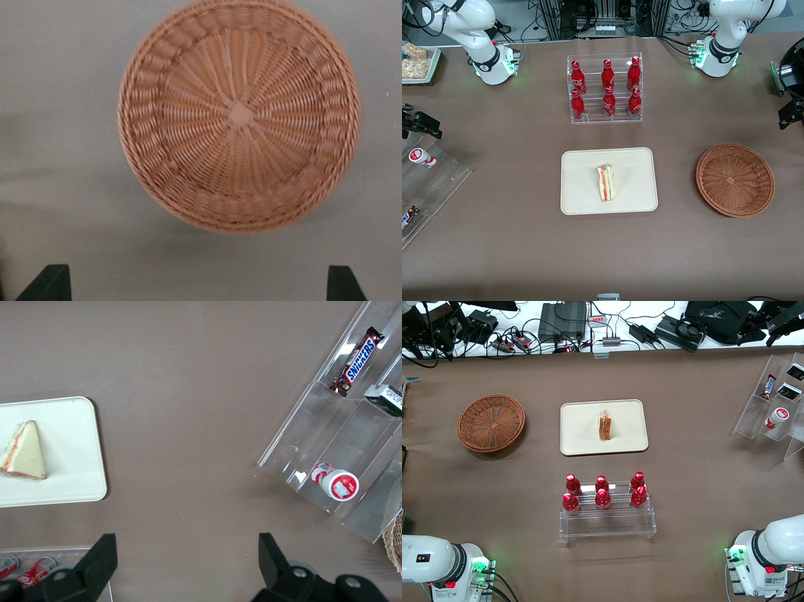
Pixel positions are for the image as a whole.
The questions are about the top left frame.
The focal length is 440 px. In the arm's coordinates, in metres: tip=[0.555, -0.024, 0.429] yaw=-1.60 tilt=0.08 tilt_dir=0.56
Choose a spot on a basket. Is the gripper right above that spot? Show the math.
Basket: pixel (240, 113)
Where the gripper would land: (237, 139)
Offset right in the picture ≈ 0.004 m
Offset up in the picture ≈ 0.035 m
Picture right, in the arm's axes = (cos(yaw), sin(yaw)) = (cos(-1.60), sin(-1.60)) = (-0.029, -1.000)
Picture up, in the arm's axes = (-sin(yaw), cos(yaw)) = (1.000, -0.029)
Move = offset right × picture right + offset up × picture up = 0.004 × (-0.029, -1.000) + 0.035 × (1.000, -0.029) = (0.035, -0.005) m
Target = tip + move = (0.555, -0.024) + (0.035, -0.005) = (0.590, -0.029) m
Distance to move = √(0.035² + (-0.005)²) = 0.035 m
Lined up (within 0.02 m)? 0.035 ≥ 0.02, so no
